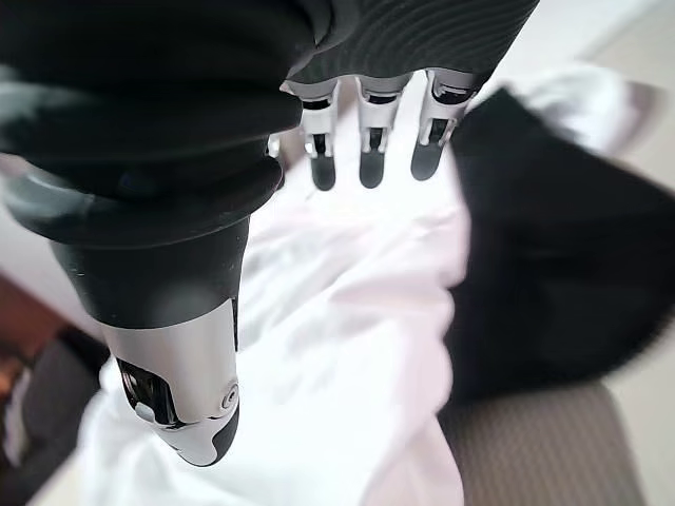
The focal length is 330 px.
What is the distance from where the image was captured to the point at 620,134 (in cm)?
22.2

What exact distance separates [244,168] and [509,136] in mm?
274

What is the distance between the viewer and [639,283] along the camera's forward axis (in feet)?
0.51

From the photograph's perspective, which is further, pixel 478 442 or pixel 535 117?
pixel 535 117

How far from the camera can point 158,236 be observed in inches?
2.41

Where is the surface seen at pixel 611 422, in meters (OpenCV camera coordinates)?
(0.111, 0.059, 0.127)

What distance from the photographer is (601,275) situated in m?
0.17

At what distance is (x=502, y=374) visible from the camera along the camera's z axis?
165 millimetres

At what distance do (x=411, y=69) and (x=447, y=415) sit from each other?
0.16m

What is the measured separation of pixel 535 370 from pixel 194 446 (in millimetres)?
151

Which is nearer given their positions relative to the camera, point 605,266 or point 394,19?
point 394,19

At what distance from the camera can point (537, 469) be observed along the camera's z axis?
13.4 cm

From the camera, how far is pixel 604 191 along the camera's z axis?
20.0cm

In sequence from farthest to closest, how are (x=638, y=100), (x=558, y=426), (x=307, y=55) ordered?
(x=638, y=100), (x=558, y=426), (x=307, y=55)

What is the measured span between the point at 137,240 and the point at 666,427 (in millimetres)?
176

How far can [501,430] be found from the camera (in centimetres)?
15.1

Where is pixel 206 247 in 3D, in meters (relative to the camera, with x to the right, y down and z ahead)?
(-0.025, -0.005, 0.072)
